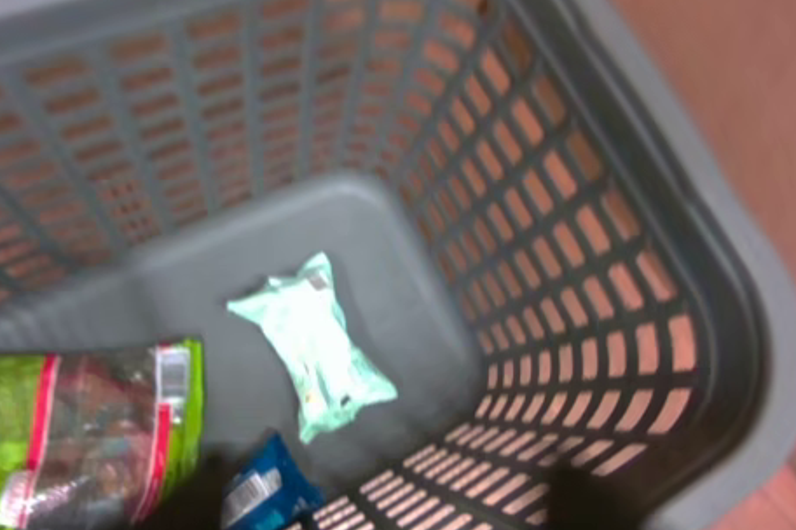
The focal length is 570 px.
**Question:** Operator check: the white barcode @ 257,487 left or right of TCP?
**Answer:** Easy: left.

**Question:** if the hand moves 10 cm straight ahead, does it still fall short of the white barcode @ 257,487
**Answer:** yes

